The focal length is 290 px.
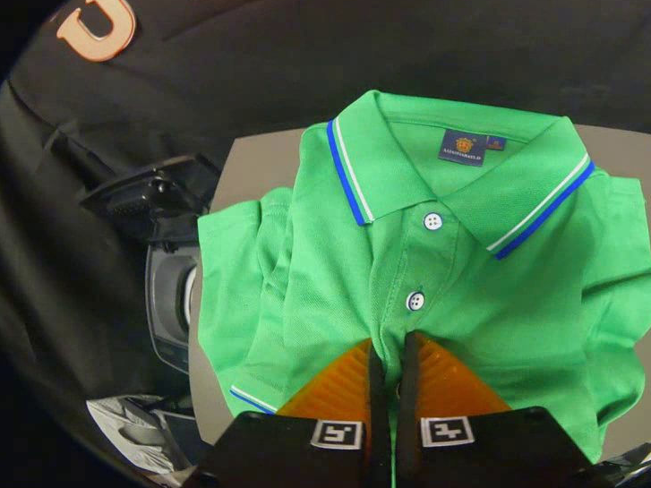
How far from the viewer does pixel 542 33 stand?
273 millimetres

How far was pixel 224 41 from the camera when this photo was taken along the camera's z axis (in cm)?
43.9

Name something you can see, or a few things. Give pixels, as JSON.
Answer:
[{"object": "folded green polo shirt", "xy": [431, 269]}]

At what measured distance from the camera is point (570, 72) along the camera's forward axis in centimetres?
33.2

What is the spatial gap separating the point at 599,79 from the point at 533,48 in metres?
0.208

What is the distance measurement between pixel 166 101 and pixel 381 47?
622 mm

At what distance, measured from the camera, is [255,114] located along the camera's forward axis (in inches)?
27.37

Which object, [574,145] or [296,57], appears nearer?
[574,145]

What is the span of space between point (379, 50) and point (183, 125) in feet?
2.124

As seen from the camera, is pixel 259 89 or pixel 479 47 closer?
pixel 479 47

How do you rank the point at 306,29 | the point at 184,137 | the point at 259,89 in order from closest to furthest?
the point at 306,29
the point at 259,89
the point at 184,137

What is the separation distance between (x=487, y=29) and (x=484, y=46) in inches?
1.84

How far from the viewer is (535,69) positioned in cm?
37.0

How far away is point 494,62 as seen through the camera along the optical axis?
0.395 metres

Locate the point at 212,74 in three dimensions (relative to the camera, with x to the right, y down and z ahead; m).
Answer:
(-0.309, -0.447, 0.544)

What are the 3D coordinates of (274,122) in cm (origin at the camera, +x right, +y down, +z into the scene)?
(-15.8, -37.6, 72.6)

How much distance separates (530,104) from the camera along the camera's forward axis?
476 mm

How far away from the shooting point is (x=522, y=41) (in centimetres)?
31.5
